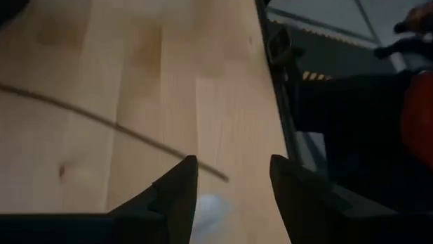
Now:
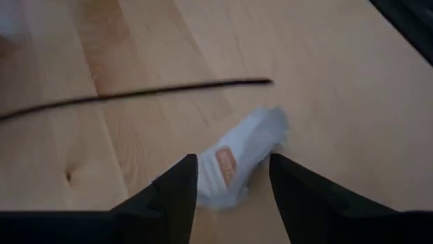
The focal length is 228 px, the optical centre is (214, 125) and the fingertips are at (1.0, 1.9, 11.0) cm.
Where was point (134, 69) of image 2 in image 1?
[150, 121]
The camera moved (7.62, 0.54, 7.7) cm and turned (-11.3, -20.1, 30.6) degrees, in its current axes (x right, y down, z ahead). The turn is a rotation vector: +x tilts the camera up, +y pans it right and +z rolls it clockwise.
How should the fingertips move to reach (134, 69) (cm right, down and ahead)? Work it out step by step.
Match in image 1: (150, 121)
Lens distortion: small
Without the rotation = (150, 121) rotated by (11.3, 20.1, -30.6) degrees = (223, 90)
Parallax in x = 223 - 134 = 89 px
Pixels from centre = 223 - 214 = 9 px
Depth = (focal length * move right - pixels from centre * move ahead) / parallax = (228 * 7.62 - 9 * 7.7) / 89 = (1737.36 - 69.3) / 89 = 1668.06 / 89 = 18.7 cm
Right of the camera = (x - centre x) * depth / focal length = (134 - 214) * 18.7 / 228 = -6.6 cm
Down from the camera = (y - centre y) * depth / focal length = (69 - 125) * 18.7 / 228 = -4.6 cm
From the fingertips = (right, down, depth) - fingertips = (-6.6, -4.6, 18.7) - (1.0, 1.9, 11.0) = (-7.6, -6.5, 7.7) cm
Would the fingertips close on that exact spot? no
